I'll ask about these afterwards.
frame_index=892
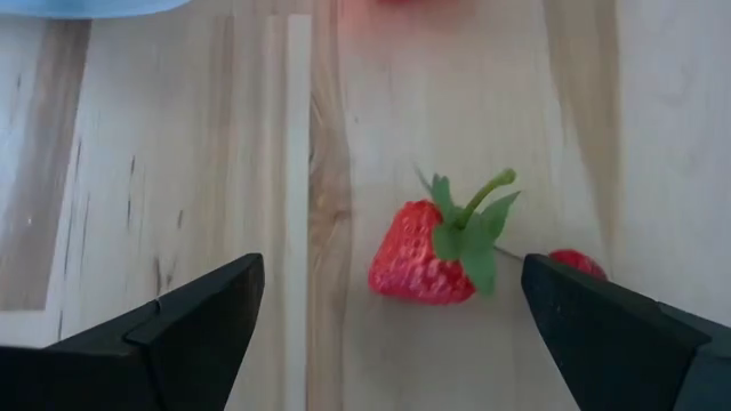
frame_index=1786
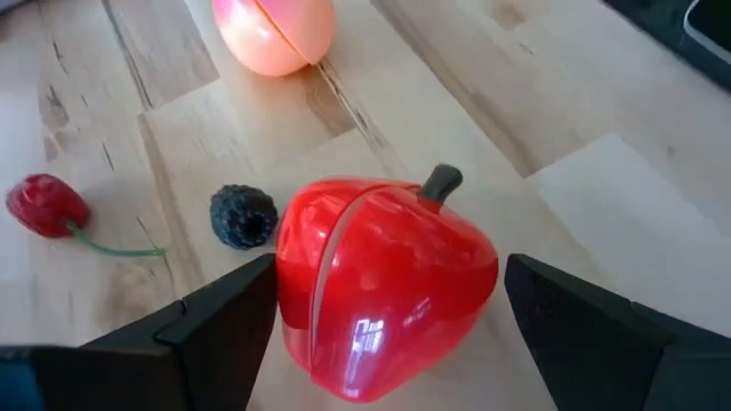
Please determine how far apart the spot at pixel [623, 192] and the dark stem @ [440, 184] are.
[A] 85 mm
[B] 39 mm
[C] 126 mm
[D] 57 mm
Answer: [A]
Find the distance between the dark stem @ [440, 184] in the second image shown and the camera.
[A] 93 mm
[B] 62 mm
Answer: [A]
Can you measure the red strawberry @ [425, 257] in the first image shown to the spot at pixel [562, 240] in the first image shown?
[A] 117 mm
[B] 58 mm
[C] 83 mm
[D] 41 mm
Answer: [B]
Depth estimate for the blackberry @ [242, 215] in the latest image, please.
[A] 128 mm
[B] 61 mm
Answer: [A]
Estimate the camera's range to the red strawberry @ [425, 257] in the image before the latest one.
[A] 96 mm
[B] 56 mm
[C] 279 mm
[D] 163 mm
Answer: [A]
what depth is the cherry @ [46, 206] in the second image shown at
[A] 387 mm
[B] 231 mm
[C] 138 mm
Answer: [C]
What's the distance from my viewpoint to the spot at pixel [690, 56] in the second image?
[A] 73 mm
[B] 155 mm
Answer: [B]
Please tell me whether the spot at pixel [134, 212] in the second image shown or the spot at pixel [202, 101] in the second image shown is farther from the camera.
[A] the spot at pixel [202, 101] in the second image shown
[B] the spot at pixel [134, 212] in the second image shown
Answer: [A]
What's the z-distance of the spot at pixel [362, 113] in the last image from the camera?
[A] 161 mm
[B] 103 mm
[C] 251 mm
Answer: [A]
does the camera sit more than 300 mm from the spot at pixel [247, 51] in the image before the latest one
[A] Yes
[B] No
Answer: [B]
